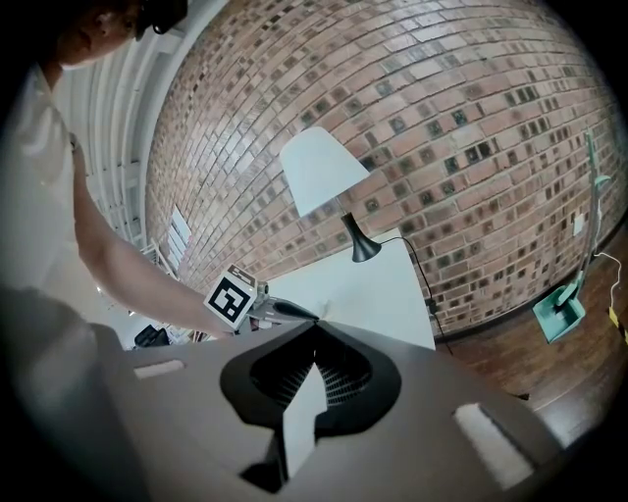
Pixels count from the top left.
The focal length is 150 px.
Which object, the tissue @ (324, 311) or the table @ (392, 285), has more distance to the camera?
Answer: the tissue
